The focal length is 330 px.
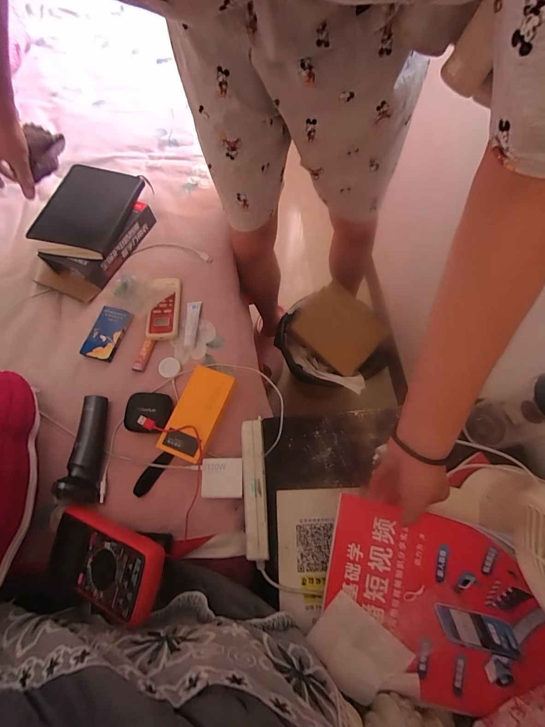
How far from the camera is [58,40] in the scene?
98.0 centimetres

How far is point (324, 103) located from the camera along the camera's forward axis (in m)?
0.444

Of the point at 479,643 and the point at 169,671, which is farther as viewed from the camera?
the point at 479,643

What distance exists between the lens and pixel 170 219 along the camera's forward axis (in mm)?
718

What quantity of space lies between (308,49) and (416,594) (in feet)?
2.226

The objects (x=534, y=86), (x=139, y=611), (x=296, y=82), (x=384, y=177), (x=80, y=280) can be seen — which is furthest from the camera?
(x=80, y=280)

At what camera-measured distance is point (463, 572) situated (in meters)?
0.415

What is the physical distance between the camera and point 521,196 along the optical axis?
23.8 cm

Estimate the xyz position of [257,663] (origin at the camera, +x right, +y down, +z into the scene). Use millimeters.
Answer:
(-14, 289, 320)

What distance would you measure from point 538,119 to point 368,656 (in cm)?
53.6

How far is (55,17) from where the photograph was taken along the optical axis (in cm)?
106.3

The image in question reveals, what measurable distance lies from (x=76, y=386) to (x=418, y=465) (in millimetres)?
542

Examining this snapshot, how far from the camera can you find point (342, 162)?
53.1 cm

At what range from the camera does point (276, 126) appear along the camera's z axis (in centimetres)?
49.4

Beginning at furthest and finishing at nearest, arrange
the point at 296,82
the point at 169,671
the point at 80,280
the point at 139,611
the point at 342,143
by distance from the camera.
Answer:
1. the point at 80,280
2. the point at 342,143
3. the point at 296,82
4. the point at 139,611
5. the point at 169,671

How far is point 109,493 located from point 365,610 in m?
0.391

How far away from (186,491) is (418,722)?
377 mm

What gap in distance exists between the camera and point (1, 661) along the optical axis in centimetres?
35.4

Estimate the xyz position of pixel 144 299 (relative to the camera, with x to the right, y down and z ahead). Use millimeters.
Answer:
(-232, -116, 602)

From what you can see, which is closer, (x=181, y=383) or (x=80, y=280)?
(x=181, y=383)

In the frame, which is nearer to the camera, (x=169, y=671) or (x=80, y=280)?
(x=169, y=671)

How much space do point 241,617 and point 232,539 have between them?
0.100 m

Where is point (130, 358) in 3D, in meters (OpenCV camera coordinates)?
(-0.251, -0.009, 0.586)
